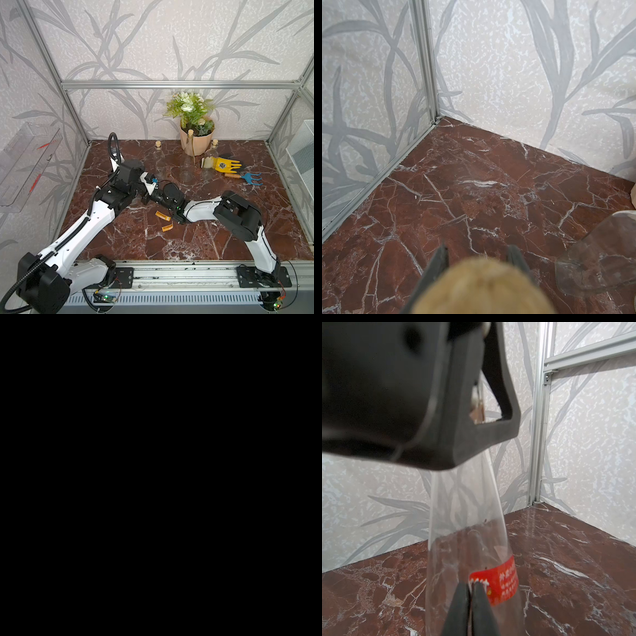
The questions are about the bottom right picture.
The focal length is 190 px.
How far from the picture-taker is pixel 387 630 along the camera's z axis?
0.842 ft

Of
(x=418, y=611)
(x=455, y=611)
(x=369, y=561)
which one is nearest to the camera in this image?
(x=455, y=611)

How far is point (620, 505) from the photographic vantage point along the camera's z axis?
0.467 m

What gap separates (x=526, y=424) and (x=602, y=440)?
21.4 cm

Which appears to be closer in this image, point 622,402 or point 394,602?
point 394,602

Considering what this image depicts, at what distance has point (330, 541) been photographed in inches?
15.98

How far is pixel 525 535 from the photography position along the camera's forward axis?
0.469m

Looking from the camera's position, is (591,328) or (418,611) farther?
(591,328)

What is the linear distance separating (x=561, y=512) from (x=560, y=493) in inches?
2.42

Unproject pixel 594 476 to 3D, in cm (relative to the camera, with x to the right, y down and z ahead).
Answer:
(30.4, -0.7, 50.9)

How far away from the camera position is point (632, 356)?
411 mm

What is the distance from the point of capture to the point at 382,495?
1.446 ft

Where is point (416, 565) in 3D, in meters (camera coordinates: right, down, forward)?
(-0.130, 0.167, 0.372)

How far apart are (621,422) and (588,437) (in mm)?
76

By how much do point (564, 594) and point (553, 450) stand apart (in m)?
0.402

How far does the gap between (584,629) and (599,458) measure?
14.56 inches

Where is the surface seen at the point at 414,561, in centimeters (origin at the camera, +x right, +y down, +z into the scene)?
(-13.7, 16.3, 38.3)

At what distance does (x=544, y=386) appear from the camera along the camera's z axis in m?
0.570

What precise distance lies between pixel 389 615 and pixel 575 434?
0.574m

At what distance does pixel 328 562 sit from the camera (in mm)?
411

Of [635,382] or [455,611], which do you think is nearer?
[455,611]

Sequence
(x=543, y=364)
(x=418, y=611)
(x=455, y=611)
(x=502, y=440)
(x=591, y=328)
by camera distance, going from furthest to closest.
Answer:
(x=543, y=364)
(x=591, y=328)
(x=418, y=611)
(x=502, y=440)
(x=455, y=611)

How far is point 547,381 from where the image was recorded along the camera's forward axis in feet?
1.860
